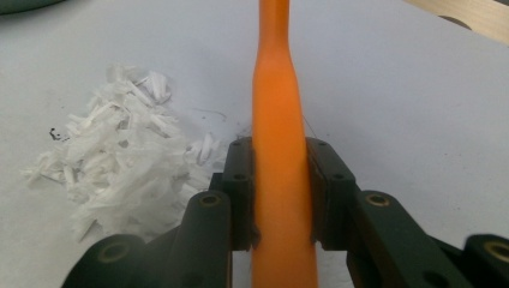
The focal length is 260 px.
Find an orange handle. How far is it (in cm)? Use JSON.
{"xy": [283, 253], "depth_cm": 7.6}
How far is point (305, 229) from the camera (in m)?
0.08
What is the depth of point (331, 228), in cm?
7.6
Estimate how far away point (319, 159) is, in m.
0.09
